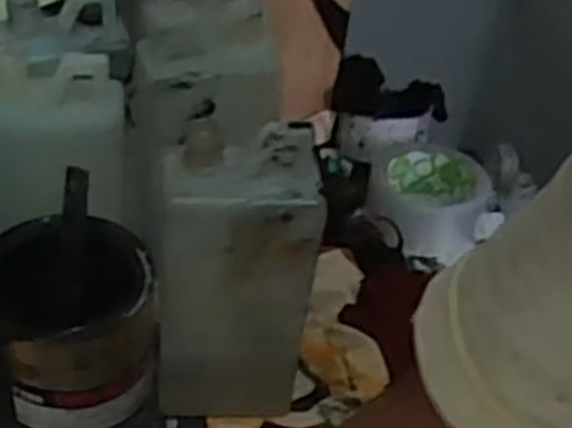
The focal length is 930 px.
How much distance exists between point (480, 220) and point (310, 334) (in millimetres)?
207

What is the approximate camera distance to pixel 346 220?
2.688 feet

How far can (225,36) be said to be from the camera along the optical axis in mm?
657

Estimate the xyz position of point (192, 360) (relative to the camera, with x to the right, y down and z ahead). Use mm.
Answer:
(-61, 96, 598)

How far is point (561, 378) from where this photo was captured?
308mm

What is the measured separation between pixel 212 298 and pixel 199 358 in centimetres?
5.0

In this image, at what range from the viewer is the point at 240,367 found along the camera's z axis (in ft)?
2.03

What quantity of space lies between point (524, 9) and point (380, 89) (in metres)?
0.15

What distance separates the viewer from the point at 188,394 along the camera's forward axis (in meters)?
0.63

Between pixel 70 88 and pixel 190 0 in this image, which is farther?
pixel 190 0

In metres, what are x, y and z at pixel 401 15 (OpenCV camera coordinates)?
(0.099, -0.177, 0.894)

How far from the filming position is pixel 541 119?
99.5cm

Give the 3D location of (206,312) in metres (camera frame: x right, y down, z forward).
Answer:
(-0.051, 0.062, 0.580)

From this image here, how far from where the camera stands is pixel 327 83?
87.4 cm

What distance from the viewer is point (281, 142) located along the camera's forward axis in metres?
0.55

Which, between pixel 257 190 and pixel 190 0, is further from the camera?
pixel 190 0

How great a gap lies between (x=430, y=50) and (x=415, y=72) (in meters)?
0.02

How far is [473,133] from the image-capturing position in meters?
0.99

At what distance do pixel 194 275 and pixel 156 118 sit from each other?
0.14m

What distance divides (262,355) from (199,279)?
0.08m
